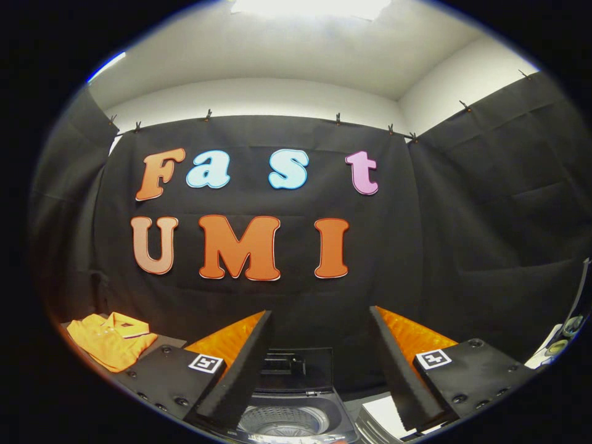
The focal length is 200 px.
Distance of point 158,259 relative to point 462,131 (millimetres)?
1883 millimetres
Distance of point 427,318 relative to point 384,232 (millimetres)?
614 millimetres
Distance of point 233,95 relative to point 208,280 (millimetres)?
2395 millimetres
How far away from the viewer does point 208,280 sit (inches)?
32 inches
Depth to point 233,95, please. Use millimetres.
1933 millimetres
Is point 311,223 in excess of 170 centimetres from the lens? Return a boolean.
False
